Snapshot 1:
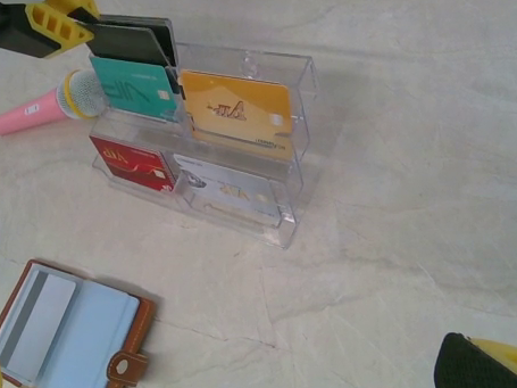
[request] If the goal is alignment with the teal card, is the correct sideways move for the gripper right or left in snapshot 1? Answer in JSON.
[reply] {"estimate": "left"}
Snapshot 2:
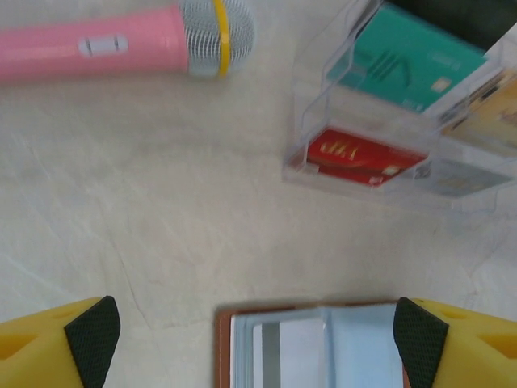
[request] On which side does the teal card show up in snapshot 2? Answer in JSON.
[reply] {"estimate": "right"}
